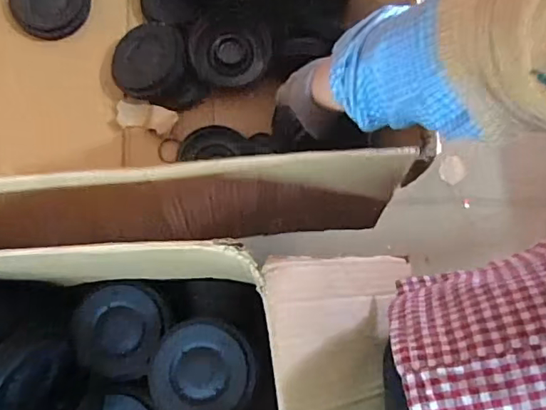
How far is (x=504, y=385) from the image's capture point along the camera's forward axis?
323 mm

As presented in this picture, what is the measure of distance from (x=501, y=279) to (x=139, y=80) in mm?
618

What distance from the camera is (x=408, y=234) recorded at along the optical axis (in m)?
1.182

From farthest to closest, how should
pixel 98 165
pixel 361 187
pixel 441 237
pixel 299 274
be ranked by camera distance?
pixel 441 237 > pixel 98 165 > pixel 361 187 > pixel 299 274

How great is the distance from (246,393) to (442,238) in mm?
738

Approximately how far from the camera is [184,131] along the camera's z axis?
83.6 cm

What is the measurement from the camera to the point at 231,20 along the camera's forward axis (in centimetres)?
84.1

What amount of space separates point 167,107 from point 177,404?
17.72 inches

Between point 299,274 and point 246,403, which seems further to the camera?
point 246,403

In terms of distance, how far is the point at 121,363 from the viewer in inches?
25.01

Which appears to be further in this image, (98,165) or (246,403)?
(98,165)

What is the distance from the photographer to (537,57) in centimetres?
29.6

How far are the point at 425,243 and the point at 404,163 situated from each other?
702 mm

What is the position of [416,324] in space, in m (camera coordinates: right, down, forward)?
(0.106, 0.089, 0.385)

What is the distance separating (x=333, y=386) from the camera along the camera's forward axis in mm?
457

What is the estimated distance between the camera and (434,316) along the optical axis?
38.6cm

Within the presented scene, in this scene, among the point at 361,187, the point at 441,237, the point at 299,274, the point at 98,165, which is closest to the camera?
the point at 299,274

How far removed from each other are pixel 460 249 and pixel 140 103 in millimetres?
760

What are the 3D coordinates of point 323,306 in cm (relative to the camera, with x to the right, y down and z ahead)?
(4.6, 9.3, 47.7)

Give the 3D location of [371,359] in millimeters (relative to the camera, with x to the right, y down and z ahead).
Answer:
(95, 150, 505)

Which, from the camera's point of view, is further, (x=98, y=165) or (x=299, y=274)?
(x=98, y=165)

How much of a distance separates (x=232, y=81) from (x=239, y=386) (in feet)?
1.503

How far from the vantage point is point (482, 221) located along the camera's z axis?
117.0 cm
